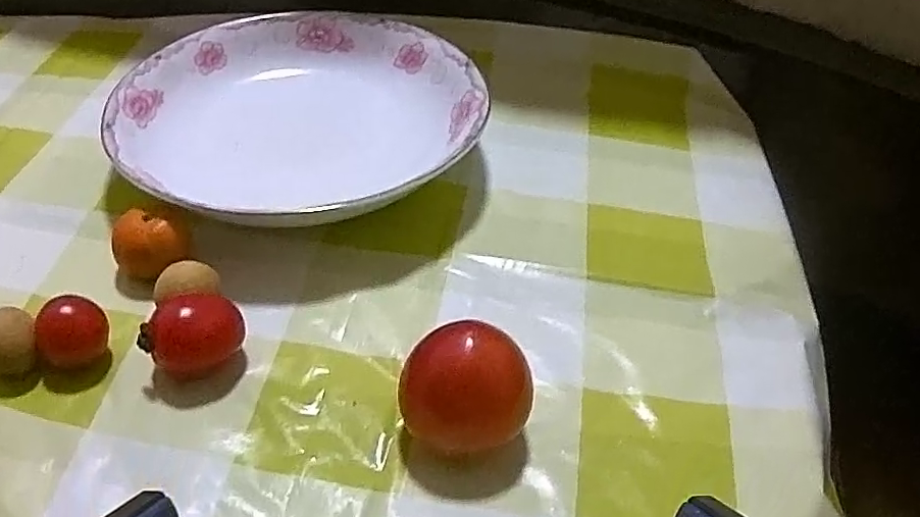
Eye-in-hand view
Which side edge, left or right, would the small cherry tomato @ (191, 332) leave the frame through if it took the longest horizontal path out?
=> right
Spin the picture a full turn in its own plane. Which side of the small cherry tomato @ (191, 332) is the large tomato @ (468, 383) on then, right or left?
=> right
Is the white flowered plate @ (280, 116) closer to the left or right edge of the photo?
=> left
